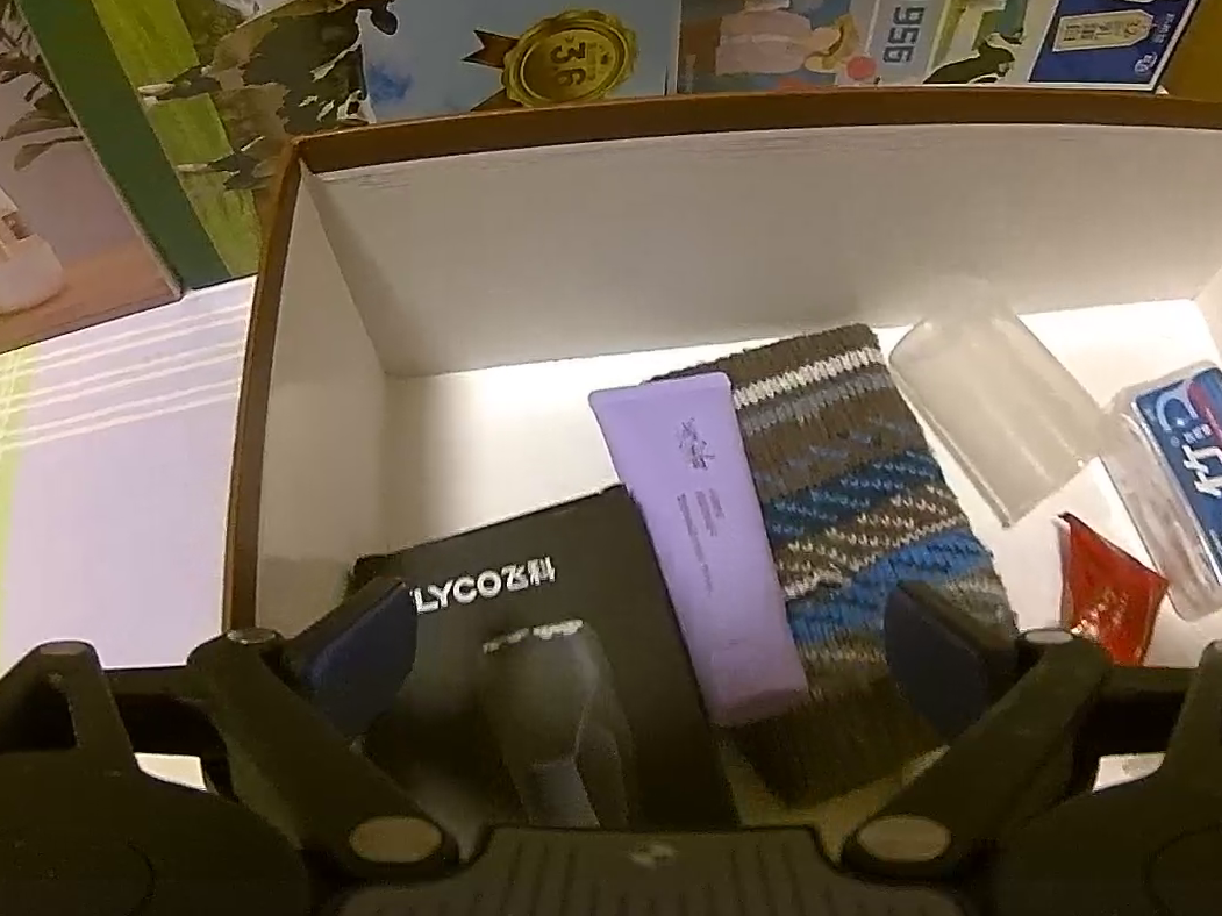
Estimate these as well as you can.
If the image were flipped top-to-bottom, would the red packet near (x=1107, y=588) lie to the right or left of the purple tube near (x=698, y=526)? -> right
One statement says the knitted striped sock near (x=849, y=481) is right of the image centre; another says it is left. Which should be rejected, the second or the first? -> the second
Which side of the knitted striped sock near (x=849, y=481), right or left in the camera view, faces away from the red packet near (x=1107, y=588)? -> left
